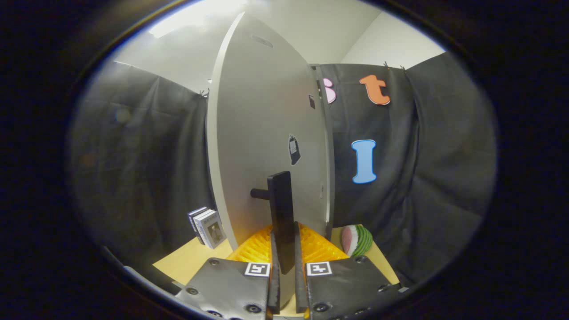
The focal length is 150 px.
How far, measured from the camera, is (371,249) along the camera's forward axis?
1.714ft

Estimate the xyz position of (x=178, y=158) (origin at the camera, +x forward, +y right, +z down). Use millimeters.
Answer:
(718, -683, -52)

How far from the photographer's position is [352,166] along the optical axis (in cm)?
80.3

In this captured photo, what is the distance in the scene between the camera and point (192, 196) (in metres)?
0.799

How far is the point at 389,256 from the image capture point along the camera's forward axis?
2.543 ft

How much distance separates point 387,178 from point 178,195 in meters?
1.296

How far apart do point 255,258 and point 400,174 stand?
94.4 centimetres

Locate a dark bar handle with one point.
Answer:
(282, 209)

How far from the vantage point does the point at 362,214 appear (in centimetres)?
83.1

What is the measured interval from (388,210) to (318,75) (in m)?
0.974

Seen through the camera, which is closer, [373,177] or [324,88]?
[324,88]

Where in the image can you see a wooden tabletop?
(191, 262)

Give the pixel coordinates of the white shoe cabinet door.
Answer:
(262, 133)

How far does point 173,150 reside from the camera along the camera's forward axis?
678 mm

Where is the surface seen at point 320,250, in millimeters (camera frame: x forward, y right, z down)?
(88, 24, 71)

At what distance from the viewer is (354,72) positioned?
692 mm

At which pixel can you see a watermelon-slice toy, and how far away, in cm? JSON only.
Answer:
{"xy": [355, 240], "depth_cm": 53.9}

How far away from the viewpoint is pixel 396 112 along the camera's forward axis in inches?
25.49

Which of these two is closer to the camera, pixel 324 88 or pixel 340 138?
pixel 324 88

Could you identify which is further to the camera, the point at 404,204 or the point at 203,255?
the point at 404,204

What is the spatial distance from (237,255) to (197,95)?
117.0 centimetres
